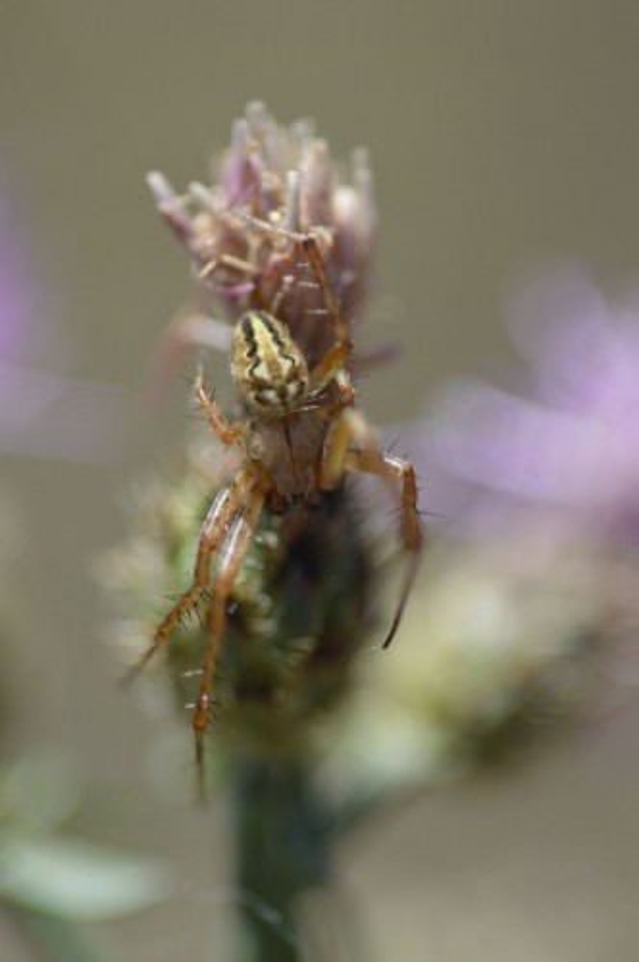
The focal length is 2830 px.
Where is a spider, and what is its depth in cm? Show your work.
Position in the image: (281, 462)
Endpoints: (201, 782), (316, 239)
Apparent size = √((316 − 201)² + (782 − 239)²) = 555 px
Physical size ≈ 1.6 cm
Depth = focal length × physical size ÷ apparent size = 2830 × 1.6 ÷ 555 = 8.2 cm
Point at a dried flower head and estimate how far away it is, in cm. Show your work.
Position in the image: (274, 451)
Endpoints: (262, 751), (291, 127)
Apparent size = √((291 − 262)² + (751 − 127)²) = 625 px
Physical size ≈ 1.8 cm
Depth = focal length × physical size ÷ apparent size = 2830 × 1.8 ÷ 625 = 8.2 cm
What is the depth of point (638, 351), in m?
0.10
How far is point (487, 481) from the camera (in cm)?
10.0
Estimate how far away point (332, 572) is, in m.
0.09
